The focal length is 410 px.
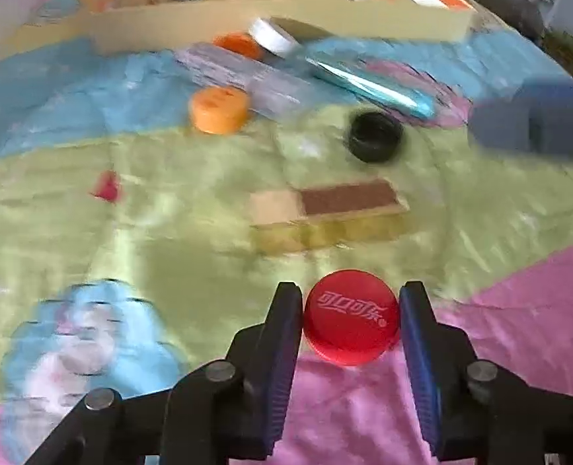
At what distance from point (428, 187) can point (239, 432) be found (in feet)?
0.50

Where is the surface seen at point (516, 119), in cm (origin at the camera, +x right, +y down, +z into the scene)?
(6.3, -3.0, 9.6)

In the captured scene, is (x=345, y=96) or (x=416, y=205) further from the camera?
(x=345, y=96)

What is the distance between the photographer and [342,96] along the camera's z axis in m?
0.23

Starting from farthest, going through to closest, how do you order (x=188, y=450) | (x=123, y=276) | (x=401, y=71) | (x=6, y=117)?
(x=401, y=71) → (x=6, y=117) → (x=123, y=276) → (x=188, y=450)

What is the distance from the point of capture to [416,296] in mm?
109

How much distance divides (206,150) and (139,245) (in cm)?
6.1

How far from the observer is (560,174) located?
0.664 feet

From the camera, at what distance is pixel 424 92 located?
0.24m

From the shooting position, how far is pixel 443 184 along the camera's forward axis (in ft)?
0.62

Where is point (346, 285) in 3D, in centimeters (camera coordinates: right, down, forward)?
(1.8, 1.6, 12.3)

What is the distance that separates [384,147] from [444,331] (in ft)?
0.38

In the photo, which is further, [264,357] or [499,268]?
[499,268]

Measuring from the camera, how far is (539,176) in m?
0.20

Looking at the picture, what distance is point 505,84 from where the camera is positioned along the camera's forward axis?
10.49 inches

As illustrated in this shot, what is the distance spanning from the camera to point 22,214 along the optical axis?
0.16m

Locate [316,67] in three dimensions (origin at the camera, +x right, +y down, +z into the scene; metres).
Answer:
(0.017, -0.100, 0.234)

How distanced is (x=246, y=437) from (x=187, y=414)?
12mm

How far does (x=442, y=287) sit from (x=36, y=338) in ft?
0.52

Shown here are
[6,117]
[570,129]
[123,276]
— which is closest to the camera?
[570,129]

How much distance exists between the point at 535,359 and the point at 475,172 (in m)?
0.11

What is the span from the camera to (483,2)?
5.117 feet

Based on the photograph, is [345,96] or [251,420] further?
[345,96]
